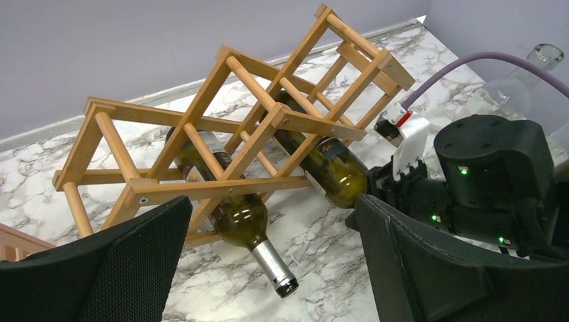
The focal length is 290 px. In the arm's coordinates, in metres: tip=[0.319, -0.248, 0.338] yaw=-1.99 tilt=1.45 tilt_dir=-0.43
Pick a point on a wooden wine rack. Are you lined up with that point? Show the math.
Wooden wine rack: at (209, 190)
Going straight down, the gripper lands at: (273, 288)
Error right in the image ≈ -0.069 m
Error up in the image ≈ 0.078 m
Image right, in the arm's axes = (cos(yaw), sin(yaw)) = (cos(-1.99), sin(-1.99)) = (-0.407, -0.913)
Image up, in the arm's axes = (-sin(yaw), cos(yaw)) = (0.913, -0.407)
Move = error right × image right + error up × image up = -0.069 × (-0.407, -0.913) + 0.078 × (0.913, -0.407) = (0.099, 0.031) m
Target = tip + move = (0.319, -0.248) + (0.099, 0.031) = (0.418, -0.217) m
Length of the move = √(0.099² + 0.031²) = 0.104 m
Lined up (within 0.02 m)? 0.104 ≥ 0.02, so no
